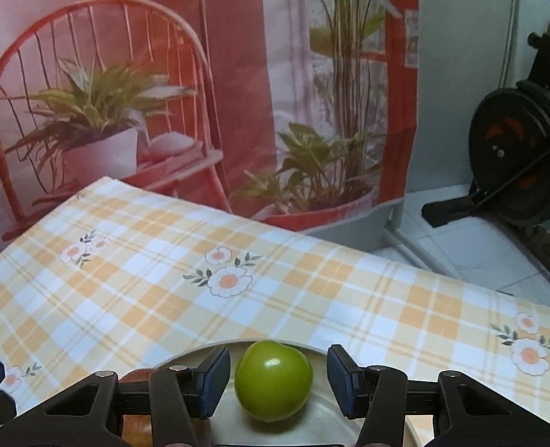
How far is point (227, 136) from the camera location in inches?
25.03

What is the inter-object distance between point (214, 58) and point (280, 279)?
0.44m

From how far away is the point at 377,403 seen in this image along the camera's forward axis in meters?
0.07

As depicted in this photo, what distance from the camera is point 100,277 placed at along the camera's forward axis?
12.46 inches

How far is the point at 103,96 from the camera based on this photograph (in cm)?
48.7

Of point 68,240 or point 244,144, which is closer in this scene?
point 68,240

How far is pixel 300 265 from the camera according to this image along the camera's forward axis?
1.007ft

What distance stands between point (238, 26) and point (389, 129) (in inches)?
16.94

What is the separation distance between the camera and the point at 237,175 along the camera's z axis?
0.69 metres

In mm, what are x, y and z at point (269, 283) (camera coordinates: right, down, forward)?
(-5, 52, 291)

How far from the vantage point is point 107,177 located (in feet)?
1.74

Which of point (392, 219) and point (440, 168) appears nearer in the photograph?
point (392, 219)

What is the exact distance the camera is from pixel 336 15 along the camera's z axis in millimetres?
576

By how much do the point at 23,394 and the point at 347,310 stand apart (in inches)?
11.40

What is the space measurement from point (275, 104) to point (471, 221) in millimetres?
920

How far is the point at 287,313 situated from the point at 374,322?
0.07 m

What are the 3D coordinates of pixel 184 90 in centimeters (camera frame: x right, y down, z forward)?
(-15.7, -23.7, 55.0)

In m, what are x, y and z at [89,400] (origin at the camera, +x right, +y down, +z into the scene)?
(-0.050, 0.045, 0.071)

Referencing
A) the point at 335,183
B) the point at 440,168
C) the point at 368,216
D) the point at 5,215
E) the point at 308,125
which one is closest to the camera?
the point at 5,215

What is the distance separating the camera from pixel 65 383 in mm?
212

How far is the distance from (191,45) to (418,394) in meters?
0.59

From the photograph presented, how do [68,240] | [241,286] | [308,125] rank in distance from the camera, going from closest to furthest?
[241,286] < [68,240] < [308,125]

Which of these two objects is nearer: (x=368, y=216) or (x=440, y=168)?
(x=368, y=216)
